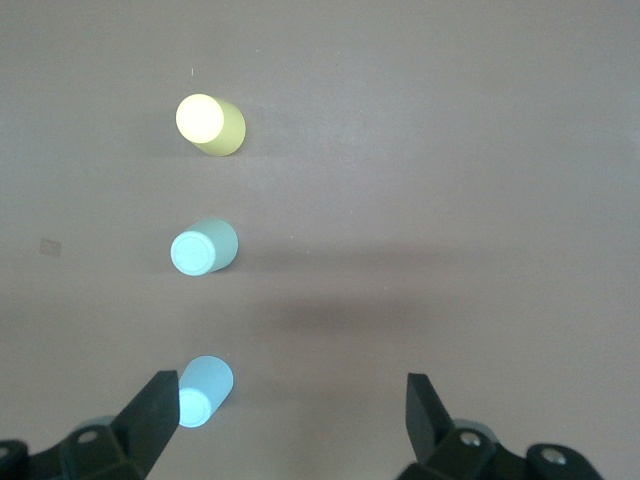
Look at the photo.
the light blue tumbler at (205, 247) width: 6.3 cm
measured depth of the light blue tumbler at (205, 247): 47.5 cm
